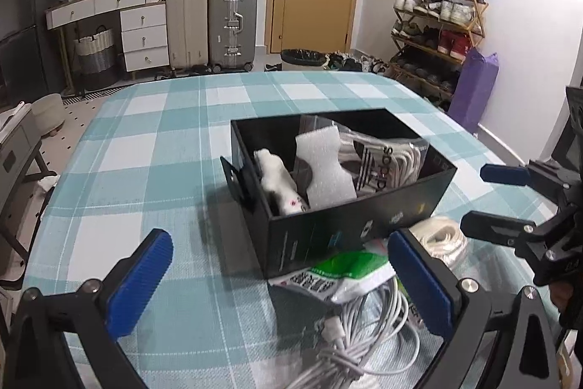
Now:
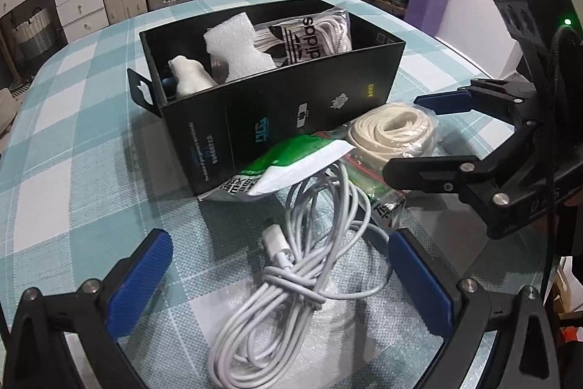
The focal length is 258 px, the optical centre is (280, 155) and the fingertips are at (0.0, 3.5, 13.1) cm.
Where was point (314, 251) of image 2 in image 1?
[361, 338]
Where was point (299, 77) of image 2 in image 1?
[376, 205]
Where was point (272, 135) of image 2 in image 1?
[340, 242]
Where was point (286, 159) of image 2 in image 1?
[356, 273]
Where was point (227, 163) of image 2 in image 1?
[300, 259]
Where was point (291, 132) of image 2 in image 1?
[355, 240]
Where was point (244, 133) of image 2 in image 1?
[321, 240]
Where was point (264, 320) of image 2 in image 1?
[316, 385]
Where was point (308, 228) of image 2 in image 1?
[356, 319]
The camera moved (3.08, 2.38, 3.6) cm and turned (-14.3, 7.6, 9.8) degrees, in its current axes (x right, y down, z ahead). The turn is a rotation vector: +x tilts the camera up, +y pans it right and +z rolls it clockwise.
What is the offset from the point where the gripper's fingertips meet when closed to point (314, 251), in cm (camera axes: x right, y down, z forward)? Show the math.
Same point in image 1: (361, 338)
Lens distortion: too large to triangulate
Depth by eye ≈ 10.7 cm
Right of the camera ≈ 1.5 cm
Down from the camera ≈ 4.2 cm
Offset = (right, down, depth) - fingertips = (1.5, 4.2, 10.7) - (0.0, 3.5, 13.1) = (1.5, 0.7, -2.4) cm
Between the fingers? yes
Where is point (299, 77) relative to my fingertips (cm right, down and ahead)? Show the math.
Same point in image 1: (376, 205)
Lens distortion: too large to triangulate
Depth by eye ≈ 13.5 cm
Right of the camera ≈ 1.0 cm
Down from the camera ≈ -4.3 cm
Offset = (right, down, depth) - fingertips = (1.0, -4.3, 13.5) - (0.0, 3.5, 13.1) = (1.0, -7.8, 0.4) cm
Between the fingers? no
